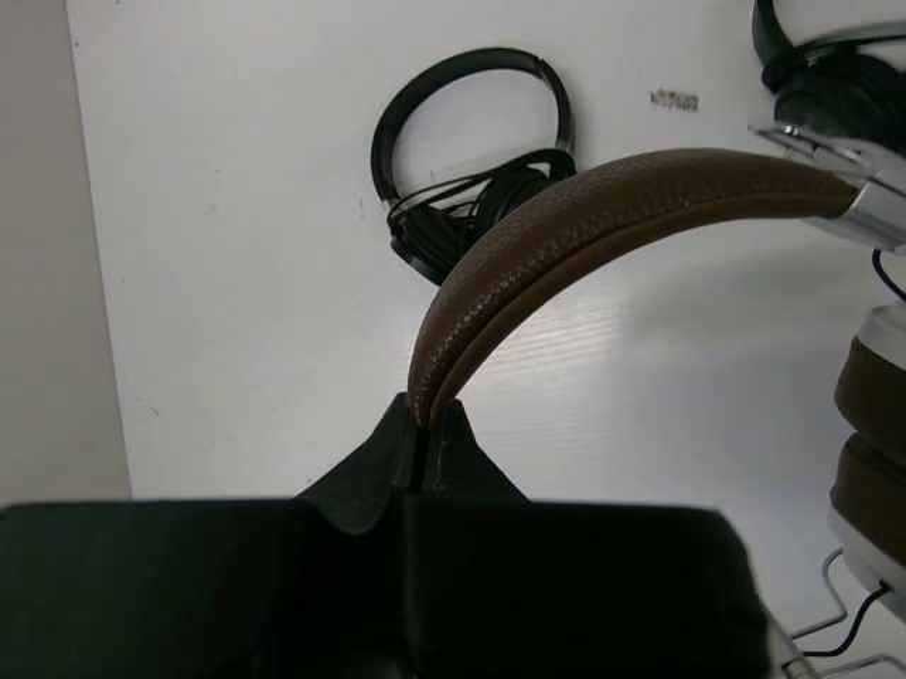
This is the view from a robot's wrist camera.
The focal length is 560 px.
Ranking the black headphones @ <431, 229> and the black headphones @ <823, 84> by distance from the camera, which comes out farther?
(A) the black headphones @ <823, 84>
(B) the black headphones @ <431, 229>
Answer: B
